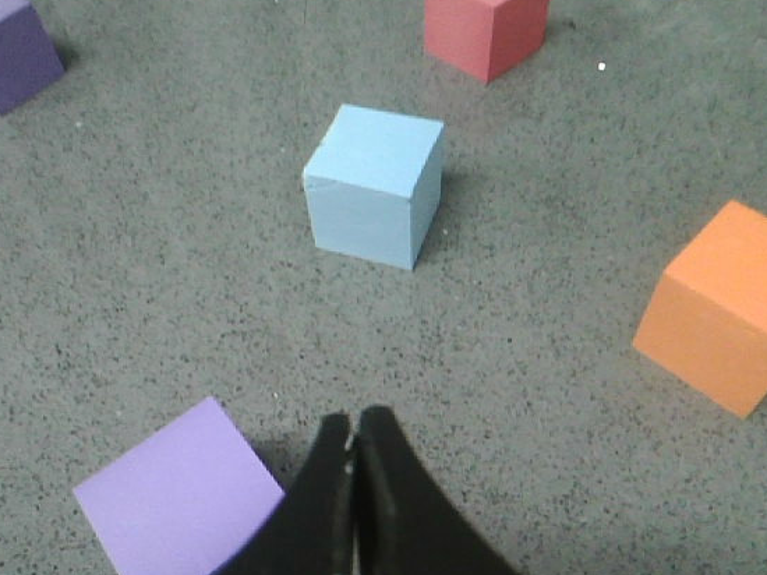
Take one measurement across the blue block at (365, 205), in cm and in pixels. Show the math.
Physical span ≈ 8.2 cm
Opposite edges: (354, 256), (388, 112)
Apparent span = √((388 - 354)² + (256 - 112)²) = 148 px
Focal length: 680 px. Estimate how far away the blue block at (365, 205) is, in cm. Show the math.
Depth = focal length × physical span / apparent span = 680 × 8.2 / 148 = 37.7 cm
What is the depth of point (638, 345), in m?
0.344
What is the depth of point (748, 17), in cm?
51.4
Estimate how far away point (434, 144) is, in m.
0.365
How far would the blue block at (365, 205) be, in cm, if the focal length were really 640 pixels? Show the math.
Depth = focal length × physical span / apparent span = 640 × 8.2 / 148 = 35.5 cm
